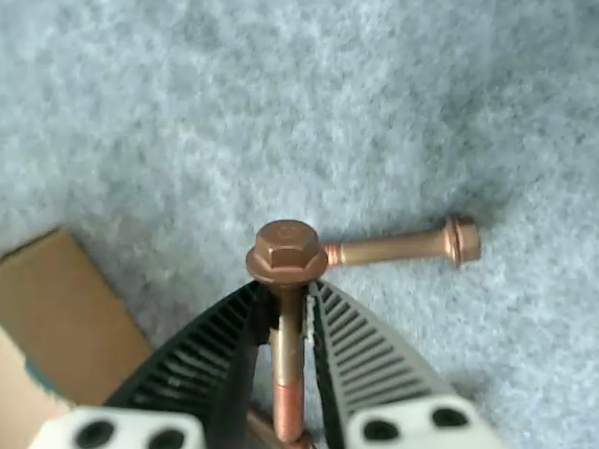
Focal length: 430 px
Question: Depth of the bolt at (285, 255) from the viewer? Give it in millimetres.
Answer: 110 mm

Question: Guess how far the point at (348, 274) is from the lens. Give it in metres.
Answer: 0.166 m

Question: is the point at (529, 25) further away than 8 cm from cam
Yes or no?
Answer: Yes

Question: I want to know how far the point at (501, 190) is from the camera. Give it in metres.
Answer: 0.145 m

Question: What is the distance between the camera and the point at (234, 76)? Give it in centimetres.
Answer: 14.5 cm

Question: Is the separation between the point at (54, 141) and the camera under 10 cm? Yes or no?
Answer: No

